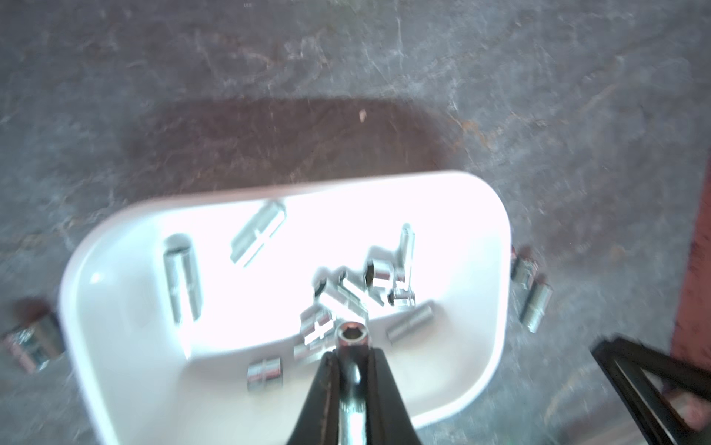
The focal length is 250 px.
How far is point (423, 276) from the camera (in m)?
0.23
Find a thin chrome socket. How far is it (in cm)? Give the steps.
Position in the image: (181, 271)
Endpoints: (176, 248), (189, 318)
Apparent size = √((189 − 176)² + (318 − 248)²) = 71 px
Real size ≈ 4.6 cm
Depth = focal length × real size / apparent size = 250 × 4.6 / 71 = 16.2 cm
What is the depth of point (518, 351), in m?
0.29
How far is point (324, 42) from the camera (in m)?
0.18
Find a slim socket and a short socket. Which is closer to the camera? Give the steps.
Slim socket: at (541, 291), depth ≈ 26.5 cm
Short socket: at (265, 369), depth ≈ 19.2 cm
Depths: 19.2 < 26.5
Closer: short socket
